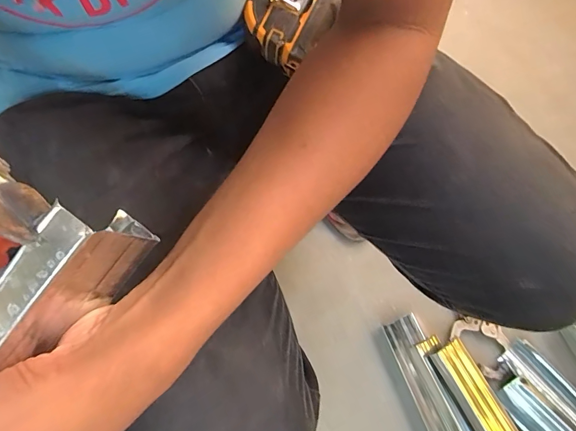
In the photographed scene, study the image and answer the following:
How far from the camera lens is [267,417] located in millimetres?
217

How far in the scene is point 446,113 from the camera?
0.268 meters

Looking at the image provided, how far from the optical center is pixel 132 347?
0.522 ft

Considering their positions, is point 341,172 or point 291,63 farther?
point 291,63

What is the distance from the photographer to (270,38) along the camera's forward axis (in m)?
0.300

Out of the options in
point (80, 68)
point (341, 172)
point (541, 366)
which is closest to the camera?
point (341, 172)

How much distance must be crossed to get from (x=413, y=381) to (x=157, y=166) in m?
0.426

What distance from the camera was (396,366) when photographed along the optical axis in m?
0.513

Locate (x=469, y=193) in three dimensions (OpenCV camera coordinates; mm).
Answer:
(122, -15, 251)

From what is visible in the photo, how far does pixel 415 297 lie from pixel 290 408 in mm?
365

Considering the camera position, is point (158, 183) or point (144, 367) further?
point (158, 183)

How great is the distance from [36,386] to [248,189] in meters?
0.119

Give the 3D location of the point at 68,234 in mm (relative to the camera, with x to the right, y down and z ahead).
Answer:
(-85, 7, 149)

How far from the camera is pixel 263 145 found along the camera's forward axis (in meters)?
0.218

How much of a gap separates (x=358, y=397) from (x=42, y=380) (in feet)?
1.489

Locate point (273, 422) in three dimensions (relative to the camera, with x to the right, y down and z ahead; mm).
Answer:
(-8, 119, 218)

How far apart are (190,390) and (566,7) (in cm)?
97.9

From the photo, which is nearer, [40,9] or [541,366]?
[40,9]

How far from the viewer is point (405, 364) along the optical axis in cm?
50.8

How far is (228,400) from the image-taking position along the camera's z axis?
0.703ft

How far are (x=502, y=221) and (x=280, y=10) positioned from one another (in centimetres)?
22.9

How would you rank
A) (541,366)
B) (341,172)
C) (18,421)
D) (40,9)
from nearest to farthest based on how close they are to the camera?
(18,421), (341,172), (40,9), (541,366)

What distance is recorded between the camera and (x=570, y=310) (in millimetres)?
237
